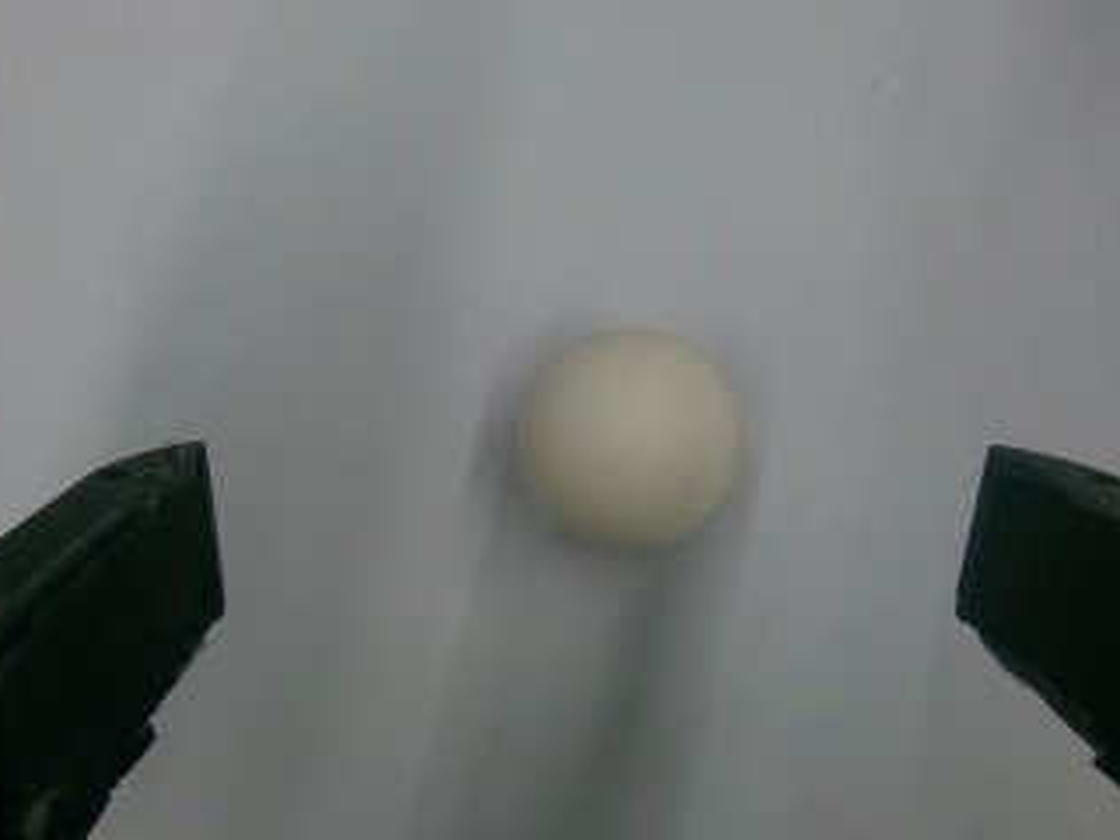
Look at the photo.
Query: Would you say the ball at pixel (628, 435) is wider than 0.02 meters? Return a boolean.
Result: true
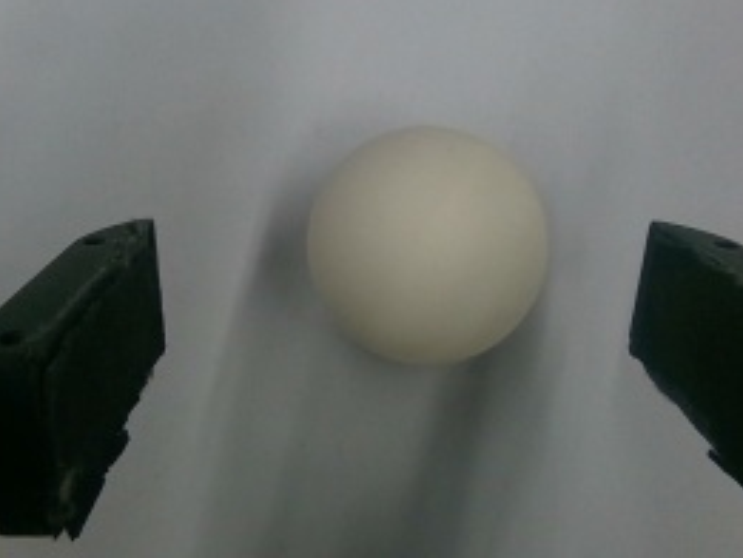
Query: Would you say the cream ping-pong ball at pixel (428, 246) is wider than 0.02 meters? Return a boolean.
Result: true
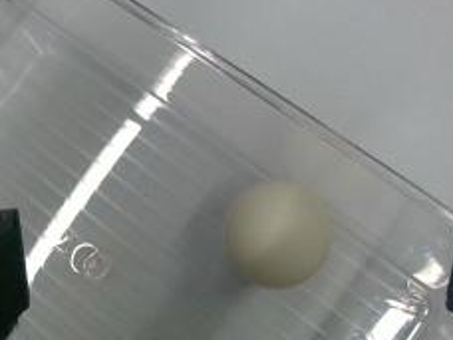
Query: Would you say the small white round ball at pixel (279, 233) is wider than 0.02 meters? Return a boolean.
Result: true
